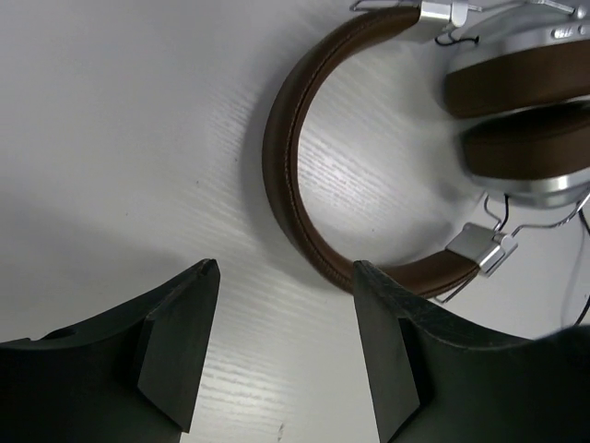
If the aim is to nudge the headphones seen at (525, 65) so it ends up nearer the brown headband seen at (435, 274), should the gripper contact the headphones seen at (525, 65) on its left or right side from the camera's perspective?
right
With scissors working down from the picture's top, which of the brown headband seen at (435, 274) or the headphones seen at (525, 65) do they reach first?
the headphones
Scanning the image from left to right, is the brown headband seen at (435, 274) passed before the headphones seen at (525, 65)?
yes
